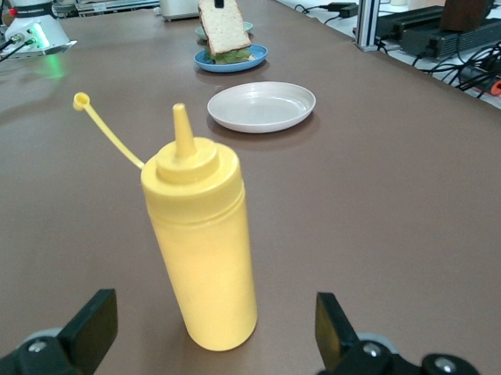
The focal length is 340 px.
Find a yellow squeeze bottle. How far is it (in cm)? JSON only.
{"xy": [193, 187], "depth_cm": 18.5}
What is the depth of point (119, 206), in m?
0.44
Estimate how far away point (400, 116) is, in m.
0.59
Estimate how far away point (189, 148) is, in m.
0.19
